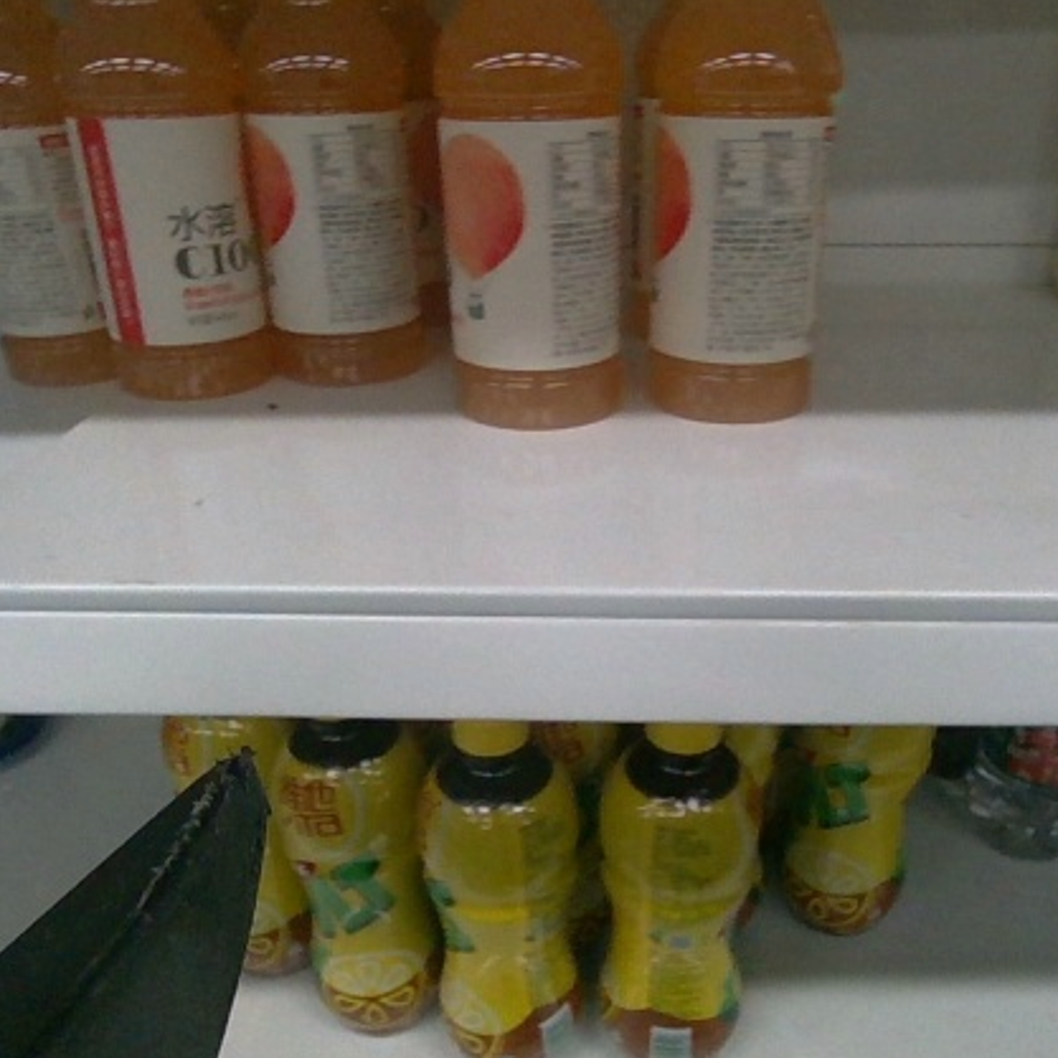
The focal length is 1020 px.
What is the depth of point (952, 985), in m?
0.515
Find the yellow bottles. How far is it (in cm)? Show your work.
Location: (503, 914)
Opposite edges: (433, 900), (575, 898)
Apparent span = √((575 − 433)² + (900 − 898)²) = 142 px
True span ≈ 6.0 cm
Depth = focal length × true span ÷ apparent span = 1020 × 6.0 ÷ 142 = 43.1 cm
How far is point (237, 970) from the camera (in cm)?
9.4
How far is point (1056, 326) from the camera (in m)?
0.489
